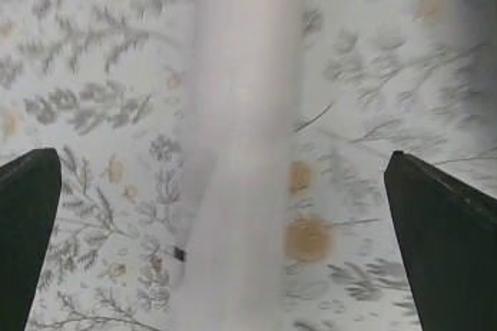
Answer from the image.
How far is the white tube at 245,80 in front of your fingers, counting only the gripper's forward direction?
13.2 cm
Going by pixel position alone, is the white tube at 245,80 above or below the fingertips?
above
